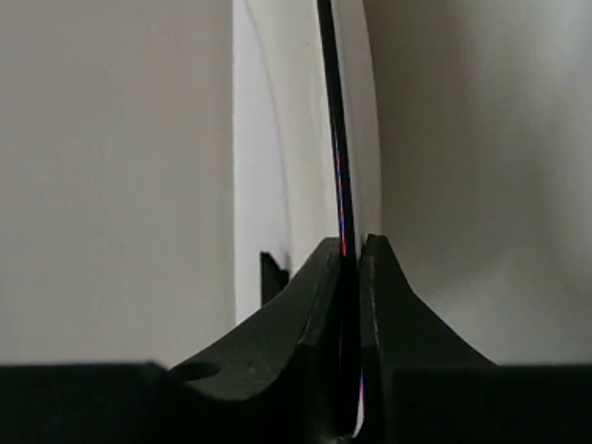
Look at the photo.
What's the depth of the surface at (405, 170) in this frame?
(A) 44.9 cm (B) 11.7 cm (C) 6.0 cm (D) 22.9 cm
D

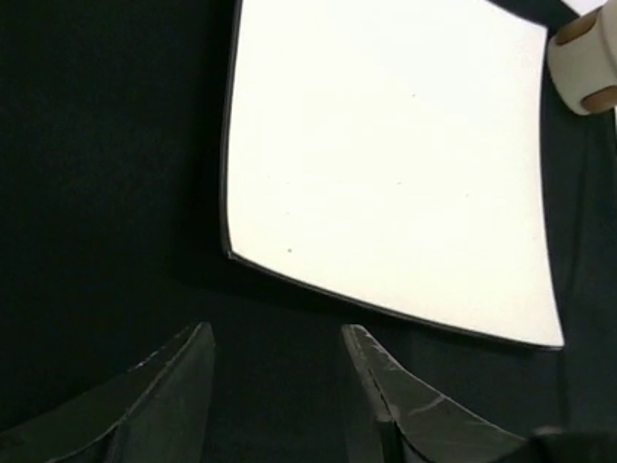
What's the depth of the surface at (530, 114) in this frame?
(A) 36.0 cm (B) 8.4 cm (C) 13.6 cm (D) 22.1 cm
A

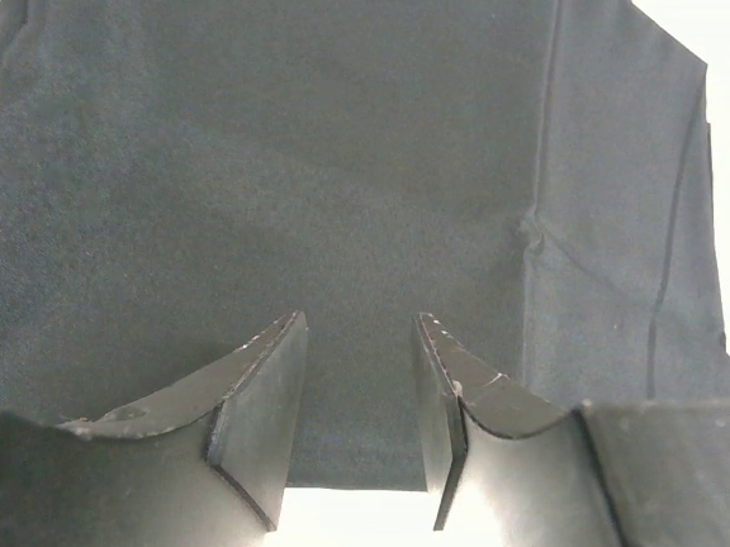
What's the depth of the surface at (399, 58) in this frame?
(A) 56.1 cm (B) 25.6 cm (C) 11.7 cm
B

